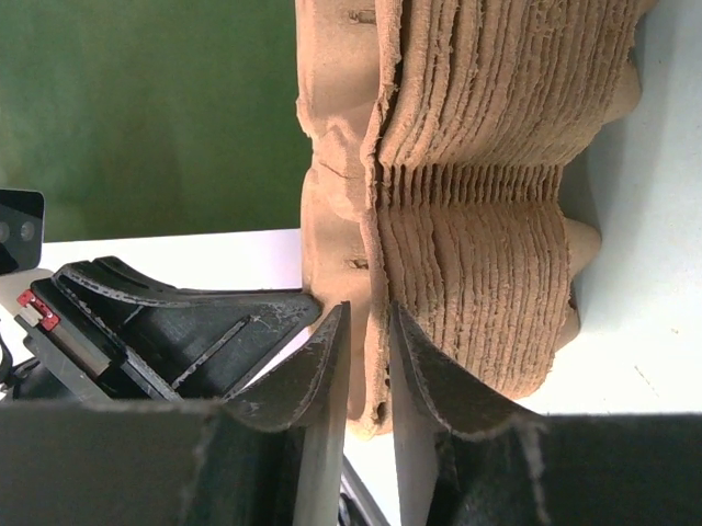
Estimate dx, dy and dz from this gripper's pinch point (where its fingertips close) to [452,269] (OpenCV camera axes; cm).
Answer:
(2.9, -1.5, 1.1)

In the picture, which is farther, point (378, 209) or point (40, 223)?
point (40, 223)

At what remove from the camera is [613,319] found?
0.20 metres

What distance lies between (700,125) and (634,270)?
0.06m

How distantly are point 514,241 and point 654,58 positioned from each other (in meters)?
0.09

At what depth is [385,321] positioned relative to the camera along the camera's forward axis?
0.512 feet

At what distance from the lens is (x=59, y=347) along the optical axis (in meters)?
0.22

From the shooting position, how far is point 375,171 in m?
0.15

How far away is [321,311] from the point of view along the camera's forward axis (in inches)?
9.74

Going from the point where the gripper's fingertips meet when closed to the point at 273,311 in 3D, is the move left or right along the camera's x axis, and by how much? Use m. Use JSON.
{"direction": "left", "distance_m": 0.045}

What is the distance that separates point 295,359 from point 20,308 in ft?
0.62

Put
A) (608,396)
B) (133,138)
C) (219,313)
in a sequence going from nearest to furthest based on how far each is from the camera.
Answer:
(608,396) → (219,313) → (133,138)

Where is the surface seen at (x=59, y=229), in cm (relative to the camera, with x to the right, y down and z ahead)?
(-18.3, -2.1, 30.4)

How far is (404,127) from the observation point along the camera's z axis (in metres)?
0.14

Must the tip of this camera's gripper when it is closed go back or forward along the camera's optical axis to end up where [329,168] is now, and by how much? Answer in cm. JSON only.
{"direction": "forward", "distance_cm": 3.7}

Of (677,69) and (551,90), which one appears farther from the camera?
(677,69)

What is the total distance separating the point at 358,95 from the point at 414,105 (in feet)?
0.26

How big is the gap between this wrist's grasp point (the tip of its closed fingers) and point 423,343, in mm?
44

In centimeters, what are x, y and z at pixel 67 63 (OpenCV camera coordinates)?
(-16.4, -11.6, 27.9)

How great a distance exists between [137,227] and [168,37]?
12.0cm

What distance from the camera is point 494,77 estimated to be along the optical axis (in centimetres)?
13.6

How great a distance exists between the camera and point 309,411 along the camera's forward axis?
0.234 feet

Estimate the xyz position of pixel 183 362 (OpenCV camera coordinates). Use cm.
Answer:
(-8.4, 5.0, 24.2)

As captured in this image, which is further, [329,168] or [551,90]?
[329,168]

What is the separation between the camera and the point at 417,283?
15.8cm

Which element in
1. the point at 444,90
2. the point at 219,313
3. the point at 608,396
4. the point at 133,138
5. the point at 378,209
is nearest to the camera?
the point at 444,90

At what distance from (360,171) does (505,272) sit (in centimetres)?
6.3
